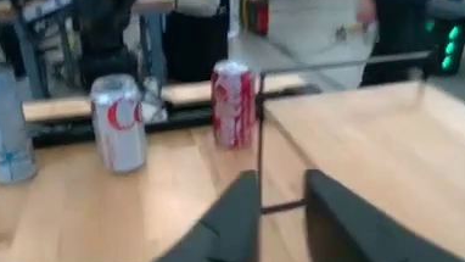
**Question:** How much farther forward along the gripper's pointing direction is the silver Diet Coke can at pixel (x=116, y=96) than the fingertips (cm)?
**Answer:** about 38 cm

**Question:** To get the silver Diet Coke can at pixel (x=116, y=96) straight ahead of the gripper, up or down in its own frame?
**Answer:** down

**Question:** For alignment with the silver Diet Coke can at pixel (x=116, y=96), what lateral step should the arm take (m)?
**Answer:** left 0.16 m

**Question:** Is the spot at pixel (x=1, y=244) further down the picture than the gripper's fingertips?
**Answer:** yes

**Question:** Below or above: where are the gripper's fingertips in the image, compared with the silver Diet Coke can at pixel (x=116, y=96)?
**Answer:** below

